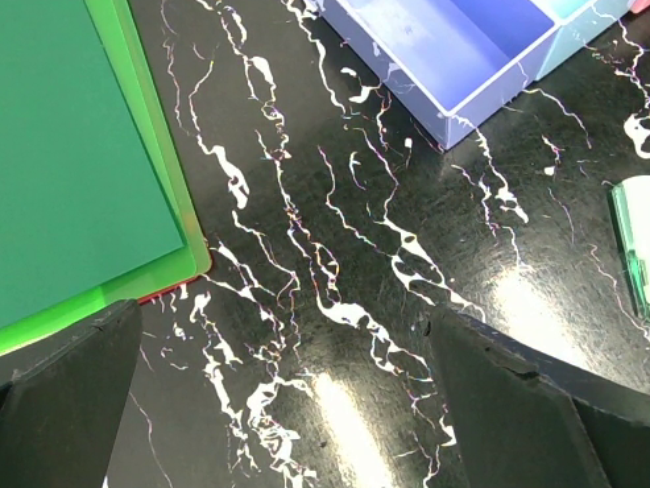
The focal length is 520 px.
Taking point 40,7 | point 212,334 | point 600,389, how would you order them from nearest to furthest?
1. point 600,389
2. point 212,334
3. point 40,7

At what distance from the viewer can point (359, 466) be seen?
1.066ft

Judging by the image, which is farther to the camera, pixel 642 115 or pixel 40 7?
pixel 40 7

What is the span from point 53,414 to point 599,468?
90mm

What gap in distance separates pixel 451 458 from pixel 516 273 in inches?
4.74

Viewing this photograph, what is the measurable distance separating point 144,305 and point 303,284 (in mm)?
120

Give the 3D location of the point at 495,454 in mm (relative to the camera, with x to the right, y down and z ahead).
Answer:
(35, 43, 107)

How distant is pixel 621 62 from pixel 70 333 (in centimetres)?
36.0

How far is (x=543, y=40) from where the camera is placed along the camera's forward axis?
276mm

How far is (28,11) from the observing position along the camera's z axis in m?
0.402

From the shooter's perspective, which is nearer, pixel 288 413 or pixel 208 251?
pixel 288 413

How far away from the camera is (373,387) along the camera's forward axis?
0.331 metres

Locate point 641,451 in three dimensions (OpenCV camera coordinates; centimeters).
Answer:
(3.8, 2.5, 6.4)

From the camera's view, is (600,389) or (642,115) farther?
(642,115)

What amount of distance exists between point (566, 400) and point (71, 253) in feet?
1.147

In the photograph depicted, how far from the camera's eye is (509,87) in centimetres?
31.0

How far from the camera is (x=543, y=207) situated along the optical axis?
13.04 inches

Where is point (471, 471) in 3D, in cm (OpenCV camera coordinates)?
(3.4, 5.3, 12.0)

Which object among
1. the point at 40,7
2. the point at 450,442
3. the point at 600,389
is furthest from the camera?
the point at 40,7

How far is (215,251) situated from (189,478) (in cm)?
15.6

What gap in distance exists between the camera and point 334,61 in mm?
370

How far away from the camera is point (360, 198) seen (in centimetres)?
35.2

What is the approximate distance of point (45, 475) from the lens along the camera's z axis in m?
0.089
